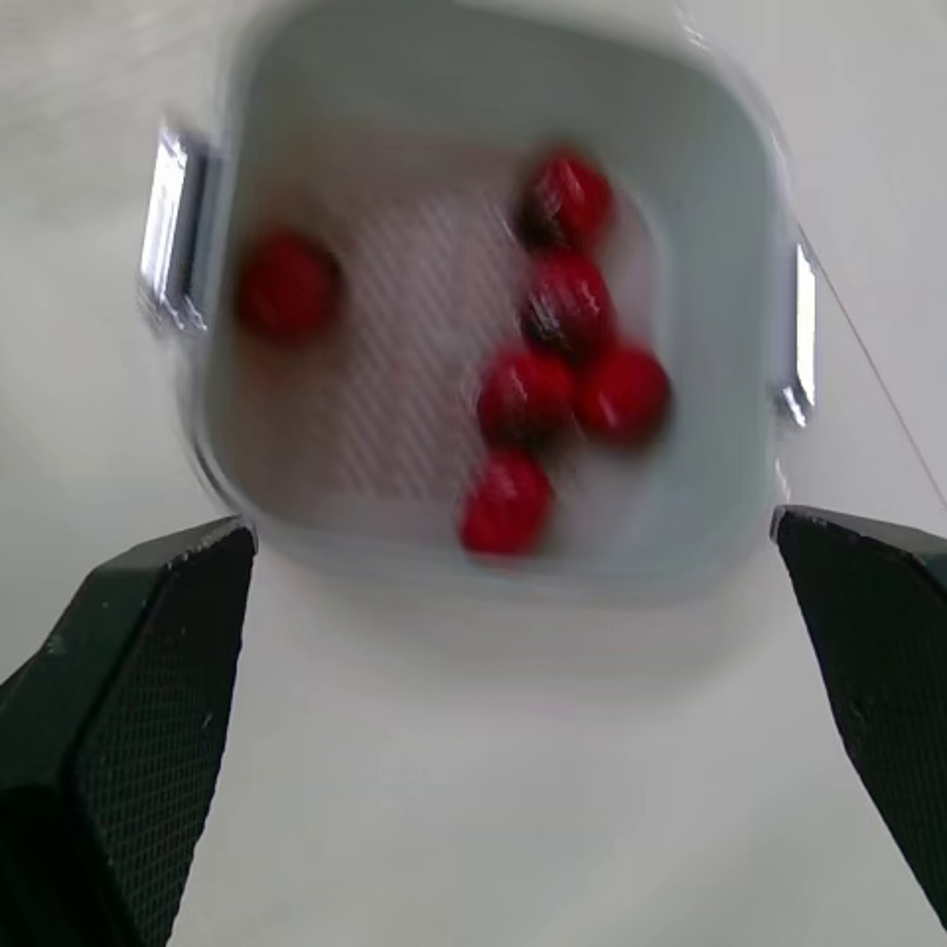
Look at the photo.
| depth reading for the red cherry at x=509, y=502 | 23 cm |
